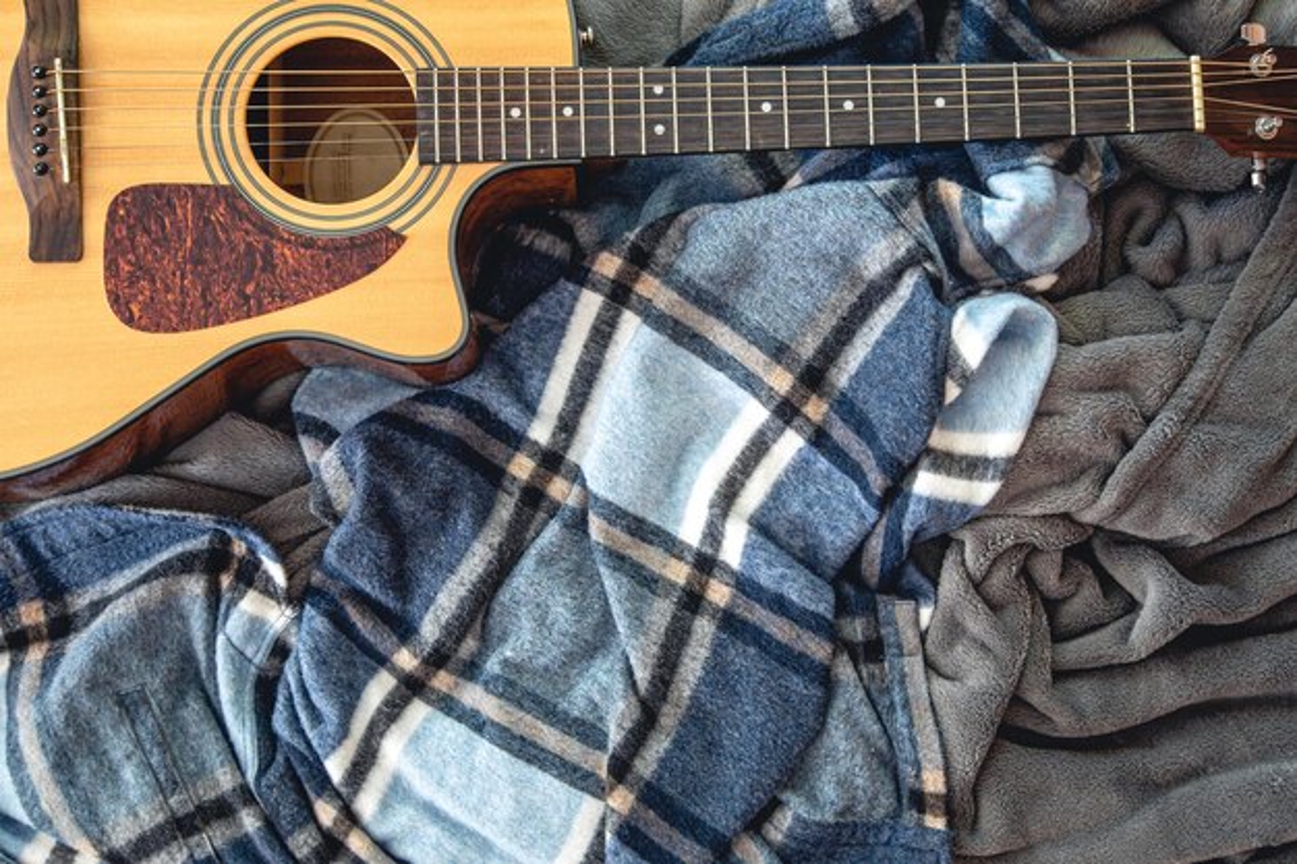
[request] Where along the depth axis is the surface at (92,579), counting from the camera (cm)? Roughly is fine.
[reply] 111 centimetres
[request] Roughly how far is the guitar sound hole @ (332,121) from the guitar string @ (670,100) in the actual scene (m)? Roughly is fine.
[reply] 0.21 metres
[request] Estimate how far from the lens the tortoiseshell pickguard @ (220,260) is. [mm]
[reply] 1064 millimetres
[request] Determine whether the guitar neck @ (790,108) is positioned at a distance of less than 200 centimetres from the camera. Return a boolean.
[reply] True
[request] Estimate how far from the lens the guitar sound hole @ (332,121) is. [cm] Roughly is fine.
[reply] 114 centimetres
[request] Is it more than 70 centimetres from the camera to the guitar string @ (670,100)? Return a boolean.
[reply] True
